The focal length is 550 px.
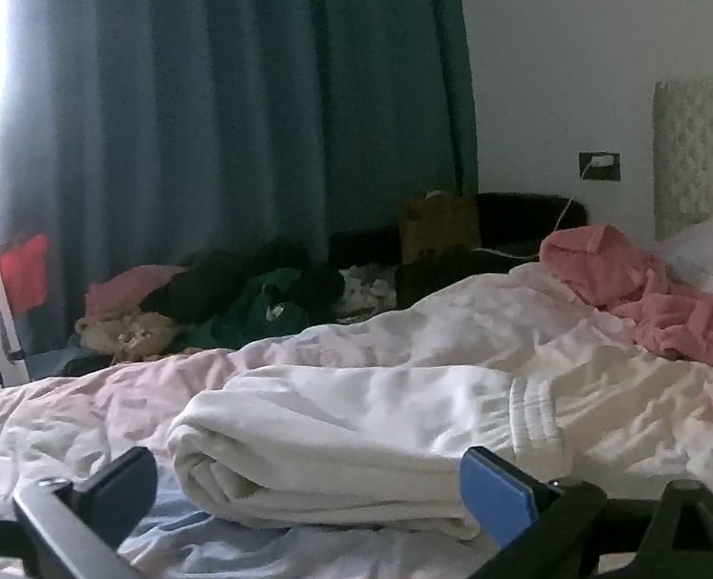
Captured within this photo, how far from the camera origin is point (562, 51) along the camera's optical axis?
5.437 ft

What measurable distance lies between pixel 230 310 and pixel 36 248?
0.579 meters

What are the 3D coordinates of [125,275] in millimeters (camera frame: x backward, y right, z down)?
(-1625, -730, -53)

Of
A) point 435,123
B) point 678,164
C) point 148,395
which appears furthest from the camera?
point 435,123

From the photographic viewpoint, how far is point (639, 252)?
0.925 metres

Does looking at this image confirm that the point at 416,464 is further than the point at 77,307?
No

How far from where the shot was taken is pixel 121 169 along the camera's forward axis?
1.679 meters

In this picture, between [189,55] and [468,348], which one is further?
[189,55]

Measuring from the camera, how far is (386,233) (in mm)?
1998

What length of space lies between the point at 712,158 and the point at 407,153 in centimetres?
114.7

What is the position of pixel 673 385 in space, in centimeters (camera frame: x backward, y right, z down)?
(-60.9, 41.0, 11.4)

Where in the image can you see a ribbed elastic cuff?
(538,427)

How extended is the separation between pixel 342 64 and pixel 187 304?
42.11 inches

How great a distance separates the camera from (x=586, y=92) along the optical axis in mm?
1604

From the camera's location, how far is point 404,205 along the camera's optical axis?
1956 mm

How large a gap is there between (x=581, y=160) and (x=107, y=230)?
1593 mm

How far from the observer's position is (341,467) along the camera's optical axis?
0.389 m

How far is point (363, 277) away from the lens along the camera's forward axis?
1732 millimetres
